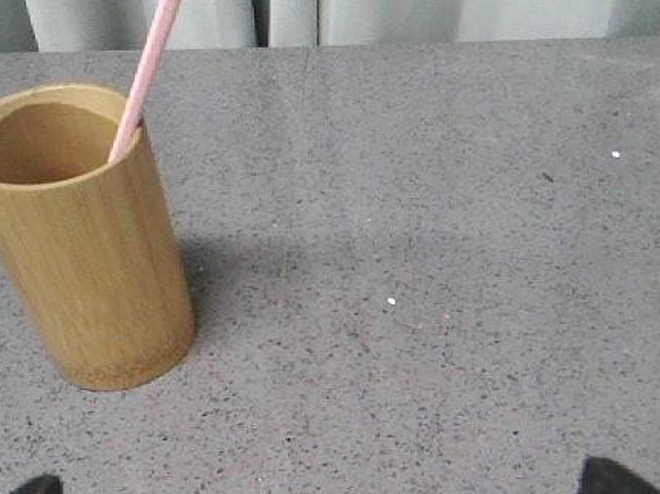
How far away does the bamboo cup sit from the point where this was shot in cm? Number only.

30.5

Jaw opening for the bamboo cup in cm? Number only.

7.4

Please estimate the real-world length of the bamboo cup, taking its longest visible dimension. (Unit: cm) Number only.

14.7

